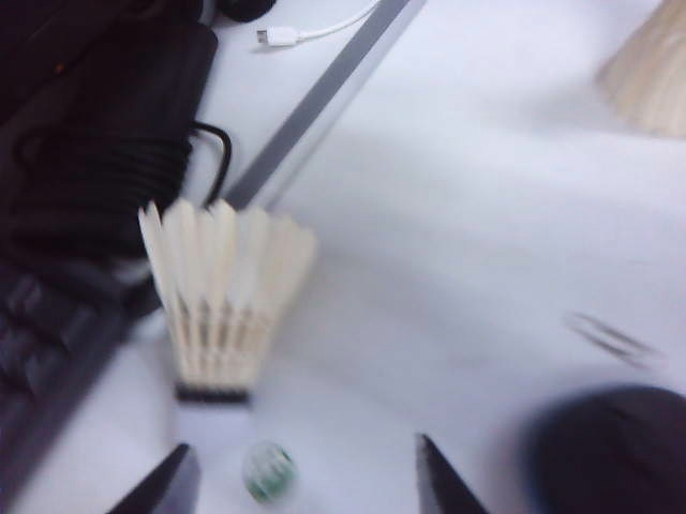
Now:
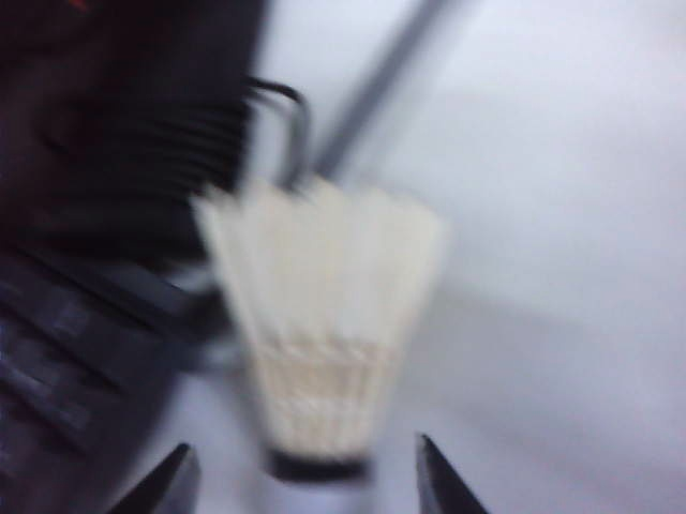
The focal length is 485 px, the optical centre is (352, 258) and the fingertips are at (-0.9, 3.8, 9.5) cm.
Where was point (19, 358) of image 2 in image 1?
out of view
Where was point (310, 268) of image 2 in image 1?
[212, 259]
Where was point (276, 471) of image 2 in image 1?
[178, 399]
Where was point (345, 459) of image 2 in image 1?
[228, 390]
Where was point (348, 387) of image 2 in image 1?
[234, 340]
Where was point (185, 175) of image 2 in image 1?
[133, 193]
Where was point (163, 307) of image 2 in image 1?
[108, 294]
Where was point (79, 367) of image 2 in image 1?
[38, 334]
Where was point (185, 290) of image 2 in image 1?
[127, 283]
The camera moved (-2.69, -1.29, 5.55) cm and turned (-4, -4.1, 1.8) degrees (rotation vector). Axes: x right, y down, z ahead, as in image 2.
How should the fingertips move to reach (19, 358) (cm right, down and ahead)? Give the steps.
In image 1: out of view, so can't triangulate
Estimated depth ≈ 15.7 cm
Right of the camera = (x - centre x) × depth / focal length = (19 - 352) × 15.7 / 485 = -10.8 cm
Down from the camera = (y - centre y) × depth / focal length = (358 - 258) × 15.7 / 485 = 3.2 cm
Offset = (right, down, depth) - fingertips = (-10.8, 3.2, 15.7) - (-0.9, 3.8, 9.5) = (-9.9, -0.6, 6.2) cm
Between the fingers? no
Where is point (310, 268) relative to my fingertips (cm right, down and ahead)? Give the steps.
In image 1: (212, 259)
Lens distortion: small
With the camera's turn undone = (212, 259) rotated by (4, 4.1, -1.8) degrees = (248, 229)
Shift in x = 248 - 310 = -62 px
Pixels from centre = 248 - 352 = -104 px
Depth = (focal length × move right - pixels from centre × move ahead) / shift = (485 × (-2.69) - (-104) × 5.55) / (-62) = (-1304.65 - (-577.2)) / (-62) = -727.45 / (-62) = 11.7 cm
Right of the camera = (x - centre x) × depth / focal length = (310 - 352) × 11.7 / 485 = -1.0 cm
Down from the camera = (y - centre y) × depth / focal length = (268 - 258) × 11.7 / 485 = 0.2 cm
Offset = (right, down, depth) - fingertips = (-1.0, 0.2, 11.7) - (-0.9, 3.8, 9.5) = (-0.1, -3.6, 2.2) cm
Between the fingers? no
